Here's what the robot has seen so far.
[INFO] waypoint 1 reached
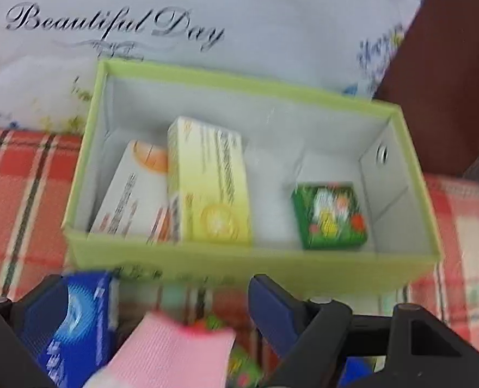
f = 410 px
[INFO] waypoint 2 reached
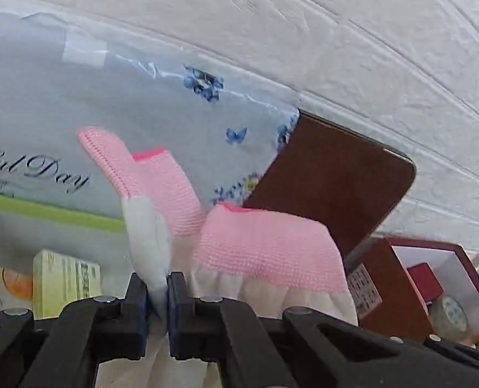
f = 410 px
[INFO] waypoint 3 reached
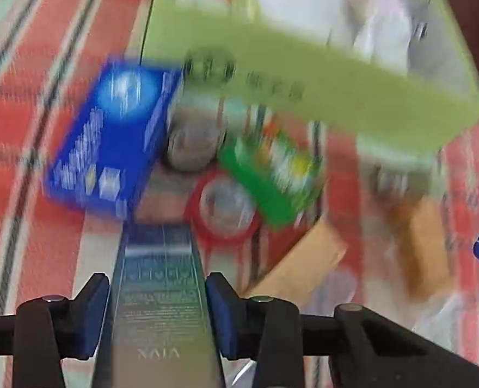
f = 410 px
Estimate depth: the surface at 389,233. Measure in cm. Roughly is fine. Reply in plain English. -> In camera coordinates, the surface at 389,233 has a depth of 32 centimetres.
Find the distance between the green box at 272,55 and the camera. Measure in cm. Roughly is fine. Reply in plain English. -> Along the camera's viewing axis, the green box at 272,55 is 25 centimetres out.
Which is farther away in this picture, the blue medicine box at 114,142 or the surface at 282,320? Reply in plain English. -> Seen from the camera, of the blue medicine box at 114,142 and the surface at 282,320 the further one is the blue medicine box at 114,142.
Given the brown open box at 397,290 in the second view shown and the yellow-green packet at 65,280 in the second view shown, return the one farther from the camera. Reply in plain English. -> Comparing how far the brown open box at 397,290 in the second view shown and the yellow-green packet at 65,280 in the second view shown are from the camera, the farther is the brown open box.
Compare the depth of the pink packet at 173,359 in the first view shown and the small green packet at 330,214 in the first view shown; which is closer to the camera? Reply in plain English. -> Comparing how far the pink packet at 173,359 in the first view shown and the small green packet at 330,214 in the first view shown are from the camera, the nearer is the pink packet.
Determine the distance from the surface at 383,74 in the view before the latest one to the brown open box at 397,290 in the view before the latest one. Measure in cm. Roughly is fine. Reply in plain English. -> The surface at 383,74 in the view before the latest one and the brown open box at 397,290 in the view before the latest one are 30 centimetres apart.
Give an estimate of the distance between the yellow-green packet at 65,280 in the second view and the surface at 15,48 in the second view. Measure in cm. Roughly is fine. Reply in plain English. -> The yellow-green packet at 65,280 in the second view and the surface at 15,48 in the second view sit about 21 centimetres from each other.
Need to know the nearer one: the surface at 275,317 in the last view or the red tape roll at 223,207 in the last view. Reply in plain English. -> Out of the surface at 275,317 in the last view and the red tape roll at 223,207 in the last view, closest to the camera is the surface at 275,317 in the last view.
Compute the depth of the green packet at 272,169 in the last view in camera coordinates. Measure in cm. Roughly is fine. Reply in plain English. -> The camera depth at the green packet at 272,169 in the last view is 26 centimetres.
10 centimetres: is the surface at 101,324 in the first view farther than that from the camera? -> yes
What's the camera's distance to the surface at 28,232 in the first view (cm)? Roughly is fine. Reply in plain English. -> The range from the camera to the surface at 28,232 in the first view is 30 centimetres.
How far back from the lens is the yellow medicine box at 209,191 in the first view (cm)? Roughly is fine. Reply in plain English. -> Judging by eye, the yellow medicine box at 209,191 in the first view is 33 centimetres from the camera.
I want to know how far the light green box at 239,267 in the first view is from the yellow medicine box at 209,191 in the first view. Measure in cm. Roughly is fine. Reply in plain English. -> The light green box at 239,267 in the first view and the yellow medicine box at 209,191 in the first view are 8 centimetres apart.
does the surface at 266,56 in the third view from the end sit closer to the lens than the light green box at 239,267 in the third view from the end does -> no
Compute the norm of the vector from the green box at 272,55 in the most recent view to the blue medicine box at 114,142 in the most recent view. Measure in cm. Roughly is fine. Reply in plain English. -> The Euclidean distance from the green box at 272,55 in the most recent view to the blue medicine box at 114,142 in the most recent view measures 12 centimetres.
